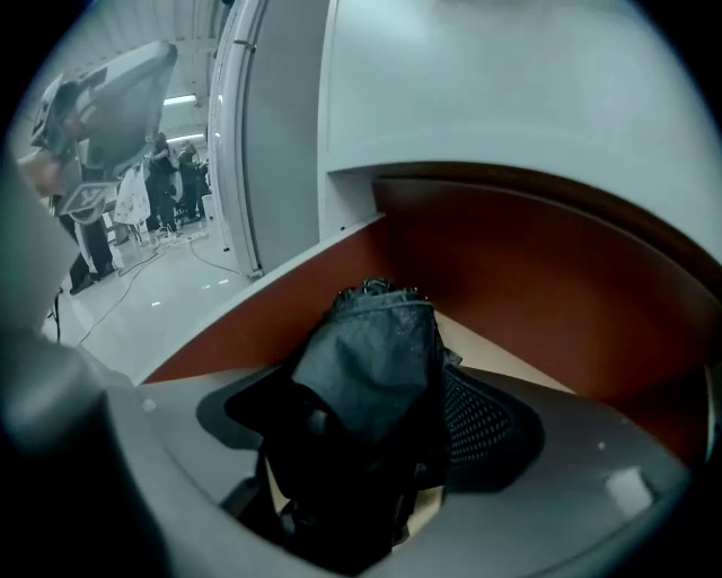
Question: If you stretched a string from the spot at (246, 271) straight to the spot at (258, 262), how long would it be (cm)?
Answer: 4.5

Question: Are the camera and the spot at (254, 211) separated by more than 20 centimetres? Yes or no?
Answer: yes

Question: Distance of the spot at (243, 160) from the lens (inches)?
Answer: 12.3

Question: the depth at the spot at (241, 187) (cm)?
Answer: 33.9

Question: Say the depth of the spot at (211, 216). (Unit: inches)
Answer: 77.7

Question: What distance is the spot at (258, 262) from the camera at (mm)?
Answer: 452

